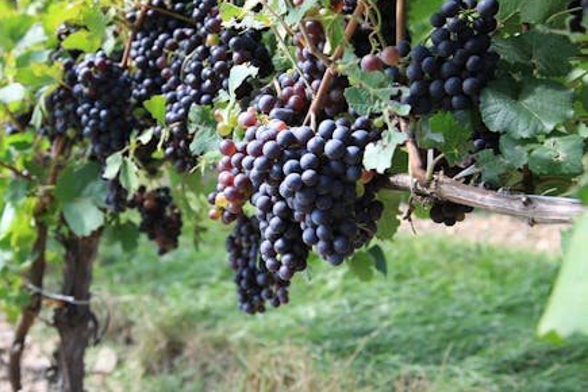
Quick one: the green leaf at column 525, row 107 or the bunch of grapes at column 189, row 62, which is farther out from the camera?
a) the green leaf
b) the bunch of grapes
b

